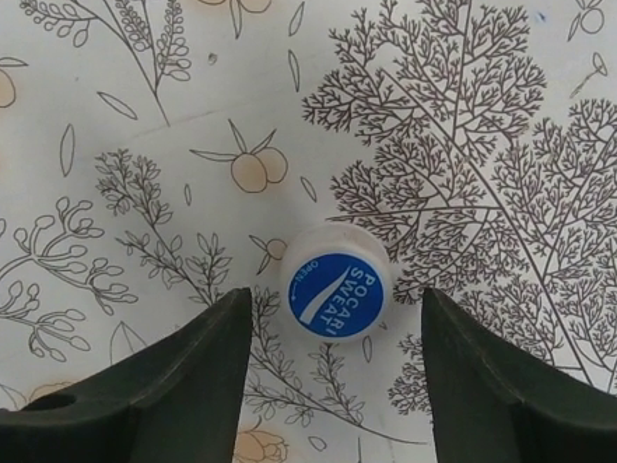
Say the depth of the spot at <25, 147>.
5.7 in.
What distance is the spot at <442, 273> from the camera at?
6.1 in.
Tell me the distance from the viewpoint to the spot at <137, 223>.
6.0 in.
